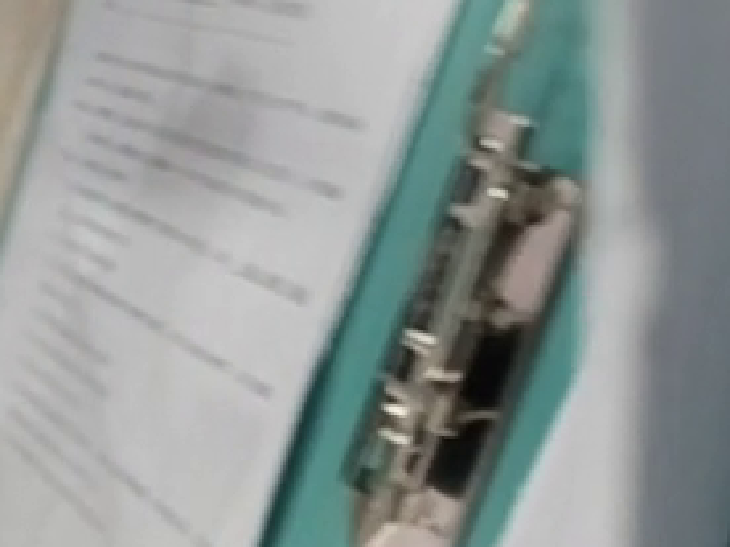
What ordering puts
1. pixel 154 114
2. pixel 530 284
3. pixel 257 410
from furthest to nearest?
1. pixel 154 114
2. pixel 257 410
3. pixel 530 284

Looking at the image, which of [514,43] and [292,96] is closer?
[514,43]

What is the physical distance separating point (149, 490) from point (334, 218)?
0.101 metres

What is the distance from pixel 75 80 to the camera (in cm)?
47.2

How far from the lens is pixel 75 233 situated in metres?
0.445

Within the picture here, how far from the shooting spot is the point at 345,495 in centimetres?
30.7

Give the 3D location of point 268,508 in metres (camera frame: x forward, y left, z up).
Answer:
(0.328, 0.024, -0.057)

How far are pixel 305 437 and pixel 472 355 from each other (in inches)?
2.59

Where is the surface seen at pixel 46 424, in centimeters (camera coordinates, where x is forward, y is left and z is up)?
(43.6, 10.4, -4.8)

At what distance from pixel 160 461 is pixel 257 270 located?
64 millimetres

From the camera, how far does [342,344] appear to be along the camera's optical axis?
12.57 inches

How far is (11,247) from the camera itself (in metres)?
0.486

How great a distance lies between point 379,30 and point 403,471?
11.2 cm

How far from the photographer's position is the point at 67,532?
409 millimetres

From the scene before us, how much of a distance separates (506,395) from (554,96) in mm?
63

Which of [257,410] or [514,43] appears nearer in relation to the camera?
[514,43]

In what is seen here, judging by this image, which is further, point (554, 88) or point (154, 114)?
point (154, 114)

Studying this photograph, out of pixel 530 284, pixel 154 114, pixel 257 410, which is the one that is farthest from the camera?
pixel 154 114

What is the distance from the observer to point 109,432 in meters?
0.399

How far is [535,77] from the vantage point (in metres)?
0.285

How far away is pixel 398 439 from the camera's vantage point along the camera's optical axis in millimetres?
273

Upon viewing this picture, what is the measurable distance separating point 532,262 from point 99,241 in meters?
0.198

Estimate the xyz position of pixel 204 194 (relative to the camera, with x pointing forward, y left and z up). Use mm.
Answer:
(383, 45, 22)
